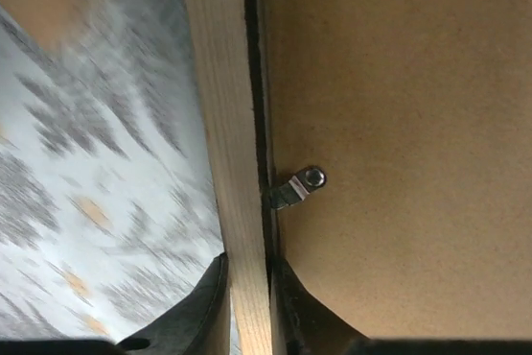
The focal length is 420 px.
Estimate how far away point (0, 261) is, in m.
0.239
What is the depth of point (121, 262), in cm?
20.0
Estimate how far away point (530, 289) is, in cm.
12.5
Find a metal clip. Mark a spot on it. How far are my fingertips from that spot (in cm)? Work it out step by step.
Where the fingertips would meet: at (252, 268), depth ≈ 14.9 cm
Metal clip: at (308, 180), depth ≈ 12.7 cm
Ahead = object depth − fingertip depth = 12.7 − 14.9 = -2.2 cm
Right of the fingertips ≈ 1.7 cm
Down from the fingertips ≈ -2.9 cm
Straight-line distance = √(ahead² + right² + down²) = √((-2.2)² + 1.7² + (-2.9)²) = 4.0 cm
